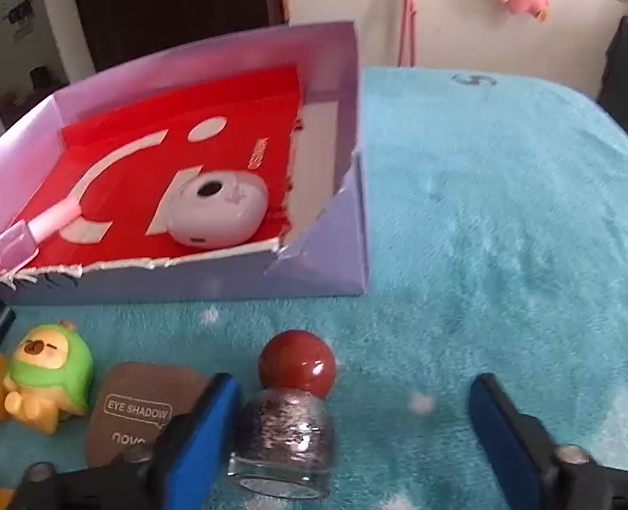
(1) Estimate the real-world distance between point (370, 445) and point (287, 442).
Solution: Around 1.4 inches.
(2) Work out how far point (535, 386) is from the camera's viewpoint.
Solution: It's about 4.5 inches away.
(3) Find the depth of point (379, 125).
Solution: Depth: 10.2 inches.
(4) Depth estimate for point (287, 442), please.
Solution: 3.6 inches from the camera.
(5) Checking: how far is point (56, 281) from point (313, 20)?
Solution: 47.1 inches
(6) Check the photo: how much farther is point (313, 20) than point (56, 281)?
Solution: It's 35.9 inches deeper.
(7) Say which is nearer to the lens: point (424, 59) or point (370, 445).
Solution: Should be point (370, 445).
